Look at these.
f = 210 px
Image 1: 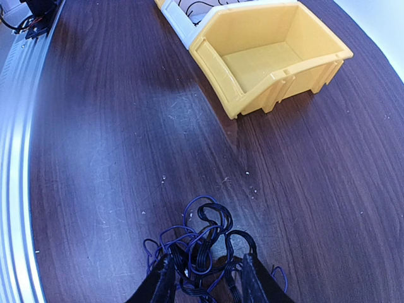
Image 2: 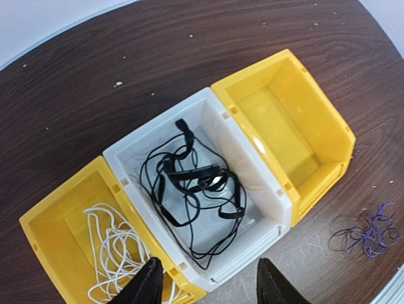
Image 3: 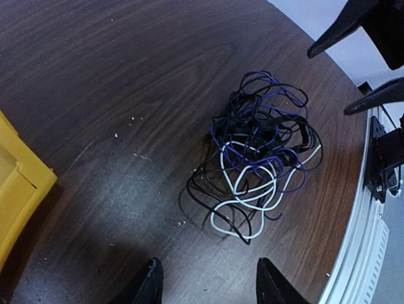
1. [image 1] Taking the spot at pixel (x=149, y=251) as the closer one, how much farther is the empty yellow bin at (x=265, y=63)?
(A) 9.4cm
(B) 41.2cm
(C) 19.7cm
A
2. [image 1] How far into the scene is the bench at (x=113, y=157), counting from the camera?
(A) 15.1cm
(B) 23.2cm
B
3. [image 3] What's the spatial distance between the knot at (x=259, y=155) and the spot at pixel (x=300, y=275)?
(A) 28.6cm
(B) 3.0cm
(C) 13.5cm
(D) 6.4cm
C
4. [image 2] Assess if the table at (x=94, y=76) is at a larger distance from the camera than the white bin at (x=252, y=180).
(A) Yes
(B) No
A
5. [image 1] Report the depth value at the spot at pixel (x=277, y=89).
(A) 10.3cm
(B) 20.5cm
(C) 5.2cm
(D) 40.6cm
B
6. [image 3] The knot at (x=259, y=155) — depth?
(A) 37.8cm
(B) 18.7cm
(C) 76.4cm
B
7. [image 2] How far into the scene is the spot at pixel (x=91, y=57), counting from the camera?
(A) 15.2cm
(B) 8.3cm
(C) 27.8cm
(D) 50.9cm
C
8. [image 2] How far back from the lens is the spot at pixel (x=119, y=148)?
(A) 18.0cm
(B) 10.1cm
A
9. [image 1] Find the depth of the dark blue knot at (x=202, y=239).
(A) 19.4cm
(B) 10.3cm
A
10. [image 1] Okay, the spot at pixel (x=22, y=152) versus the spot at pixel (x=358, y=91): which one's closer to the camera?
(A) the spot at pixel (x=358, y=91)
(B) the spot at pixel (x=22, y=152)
B
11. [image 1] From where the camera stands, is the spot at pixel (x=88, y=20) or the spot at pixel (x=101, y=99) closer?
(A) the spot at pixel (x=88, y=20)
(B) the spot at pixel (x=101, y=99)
B
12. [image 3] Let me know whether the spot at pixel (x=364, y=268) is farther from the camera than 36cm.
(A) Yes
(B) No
B
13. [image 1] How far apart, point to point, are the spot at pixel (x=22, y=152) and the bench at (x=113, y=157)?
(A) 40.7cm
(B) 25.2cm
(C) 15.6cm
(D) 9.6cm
C
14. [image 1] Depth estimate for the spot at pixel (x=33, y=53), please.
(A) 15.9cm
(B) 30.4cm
B
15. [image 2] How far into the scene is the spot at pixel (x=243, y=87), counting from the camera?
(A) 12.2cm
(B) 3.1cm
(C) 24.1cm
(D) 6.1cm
C
